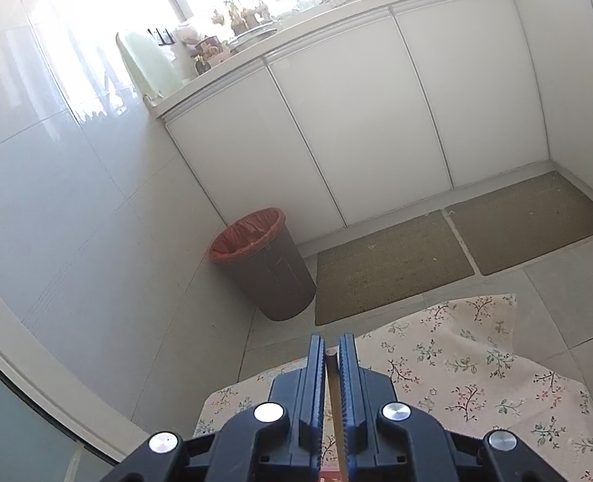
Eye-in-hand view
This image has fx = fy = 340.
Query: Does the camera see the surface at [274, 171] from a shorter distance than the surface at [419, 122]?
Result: no
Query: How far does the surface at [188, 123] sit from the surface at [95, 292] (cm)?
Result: 63.8 cm
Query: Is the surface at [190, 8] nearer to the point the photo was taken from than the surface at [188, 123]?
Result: no
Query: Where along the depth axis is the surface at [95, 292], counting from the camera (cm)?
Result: 61.3 cm
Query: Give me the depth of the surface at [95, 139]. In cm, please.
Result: 73.1 cm
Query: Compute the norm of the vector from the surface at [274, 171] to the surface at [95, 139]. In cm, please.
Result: 57.7 cm
